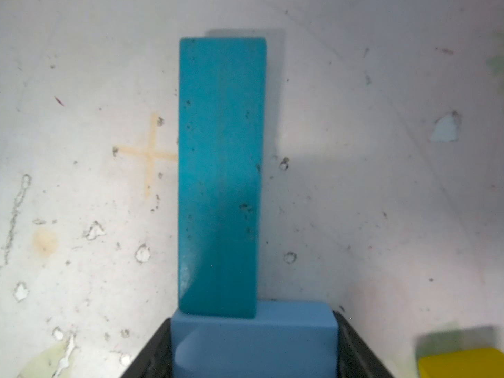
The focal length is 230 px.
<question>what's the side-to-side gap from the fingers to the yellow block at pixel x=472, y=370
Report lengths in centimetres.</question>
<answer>right 7.8 cm</answer>
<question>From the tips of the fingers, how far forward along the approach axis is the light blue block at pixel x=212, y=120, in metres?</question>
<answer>0.016 m</answer>
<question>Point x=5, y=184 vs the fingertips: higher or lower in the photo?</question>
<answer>higher</answer>
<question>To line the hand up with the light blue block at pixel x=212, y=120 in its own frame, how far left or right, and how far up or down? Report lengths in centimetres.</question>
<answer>left 1.5 cm, up 7.2 cm</answer>
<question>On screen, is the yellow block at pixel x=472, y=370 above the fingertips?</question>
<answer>no</answer>
